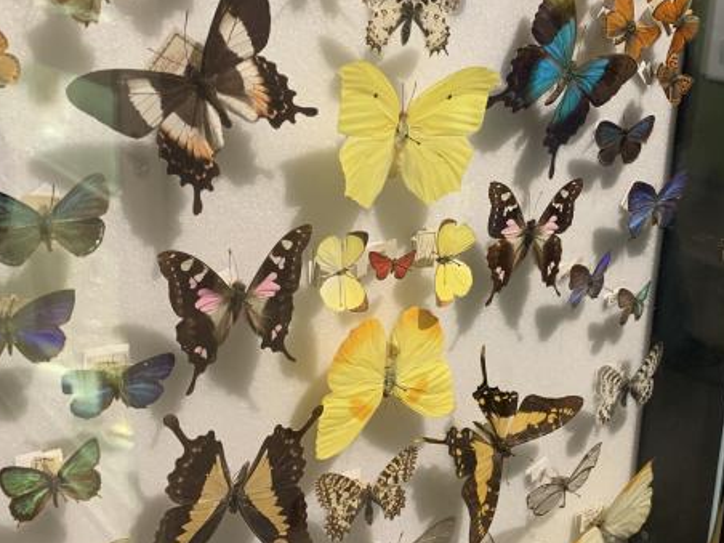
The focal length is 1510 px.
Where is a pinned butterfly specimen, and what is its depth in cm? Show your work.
Pixel: (199, 88)
Endpoints: (128, 136), (269, 28)
Size in pixels = sqrt((269 - 128)^2 + (136 - 28)^2) = 178 px
True size: about 7.5 cm
Distance from the camera = focal length * true size / size in pixels = 1510 * 7.5 / 178 = 63.6 cm
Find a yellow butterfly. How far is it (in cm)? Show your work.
Pixel: (409, 132)
Endpoints: (340, 151), (484, 109)
Size in pixels = sqrt((484 - 340)^2 + (151 - 109)^2) = 150 px
True size: about 6.9 cm
Distance from the camera = focal length * true size / size in pixels = 1510 * 6.9 / 150 = 69.5 cm
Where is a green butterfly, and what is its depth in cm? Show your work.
Pixel: (53, 484)
Endpoints: (10, 498), (98, 463)
Size in pixels = sqrt((98 - 10)^2 + (498 - 463)^2) = 95 px
True size: about 4.0 cm
Distance from the camera = focal length * true size / size in pixels = 1510 * 4.0 / 95 = 63.6 cm
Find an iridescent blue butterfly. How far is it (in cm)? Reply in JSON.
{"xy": [561, 69], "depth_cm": 76.2}
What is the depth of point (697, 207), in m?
0.86
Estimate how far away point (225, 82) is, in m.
0.64
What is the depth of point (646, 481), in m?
0.89
